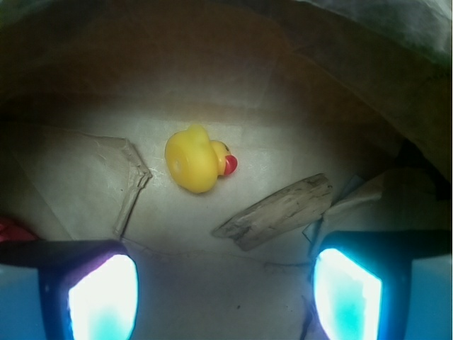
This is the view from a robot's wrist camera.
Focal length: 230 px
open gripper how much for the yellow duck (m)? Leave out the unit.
0.029
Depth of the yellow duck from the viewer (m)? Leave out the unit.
0.107
